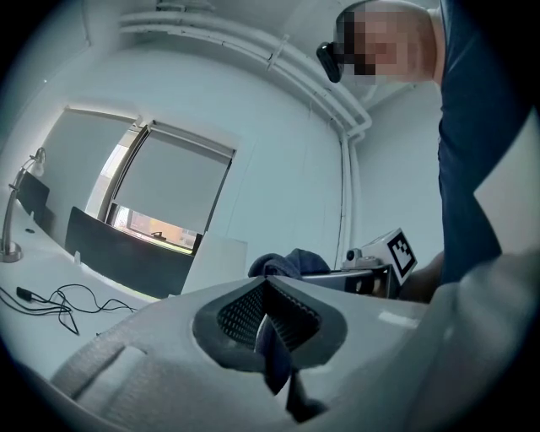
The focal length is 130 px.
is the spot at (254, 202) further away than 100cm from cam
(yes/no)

No.

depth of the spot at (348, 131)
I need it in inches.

Roughly 56in from the viewpoint.

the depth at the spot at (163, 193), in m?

About 0.68m.

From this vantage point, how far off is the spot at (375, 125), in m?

I'd estimate 1.32m.

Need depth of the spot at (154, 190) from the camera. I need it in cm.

Around 65cm.

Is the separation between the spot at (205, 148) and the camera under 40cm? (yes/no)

No.

